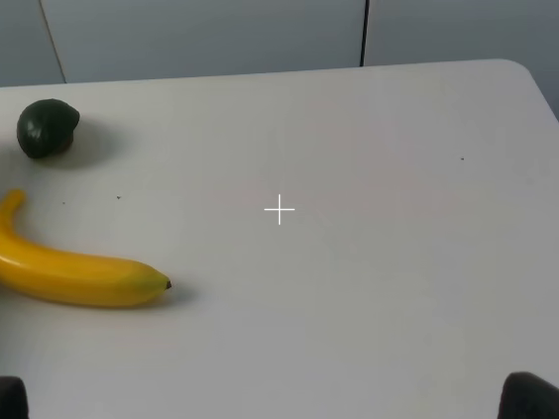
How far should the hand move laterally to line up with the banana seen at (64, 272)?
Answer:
Probably 12.2 centimetres to the left.
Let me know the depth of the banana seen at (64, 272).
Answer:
About 43.2 centimetres from the camera.
